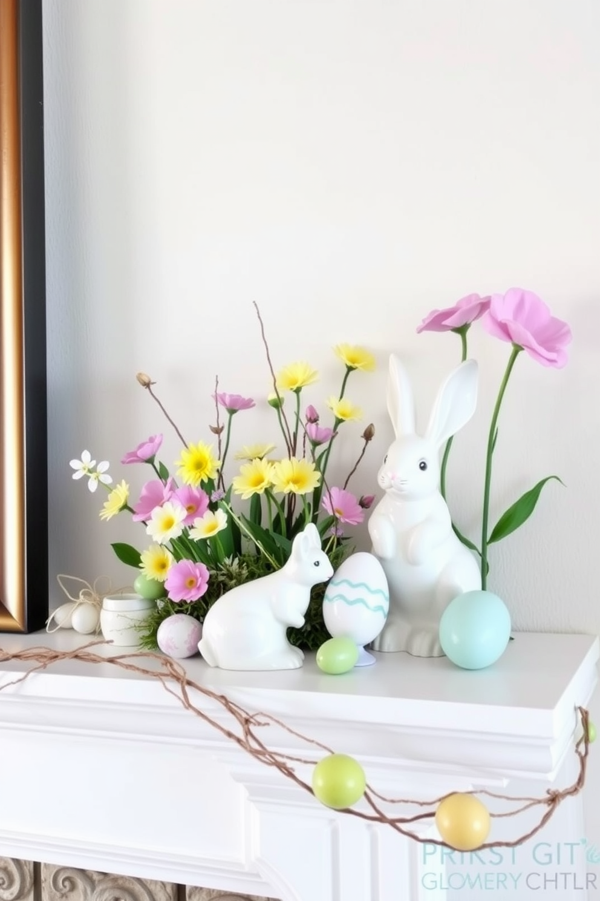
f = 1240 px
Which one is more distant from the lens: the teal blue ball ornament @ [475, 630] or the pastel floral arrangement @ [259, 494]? The pastel floral arrangement is further away.
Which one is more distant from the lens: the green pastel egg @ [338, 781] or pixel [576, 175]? Pixel [576, 175] is further away.
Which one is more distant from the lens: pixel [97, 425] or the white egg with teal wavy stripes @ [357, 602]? Pixel [97, 425] is further away.
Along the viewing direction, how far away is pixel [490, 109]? 1.35 m, roughly.
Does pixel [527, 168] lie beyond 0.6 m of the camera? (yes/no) yes
